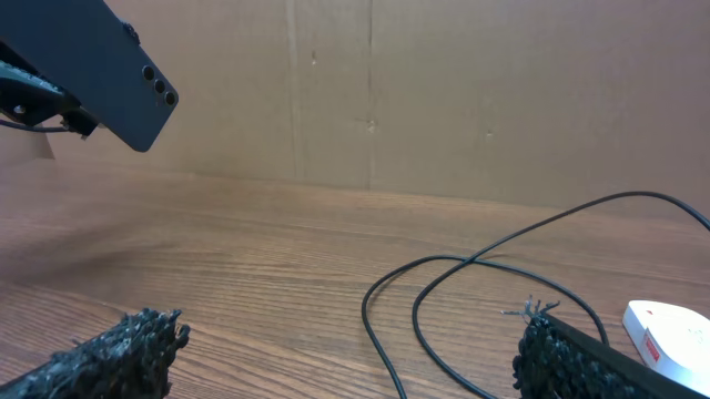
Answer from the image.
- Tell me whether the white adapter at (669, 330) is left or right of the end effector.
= right
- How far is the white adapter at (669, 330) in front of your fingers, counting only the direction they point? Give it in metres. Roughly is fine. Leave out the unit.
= 0.16
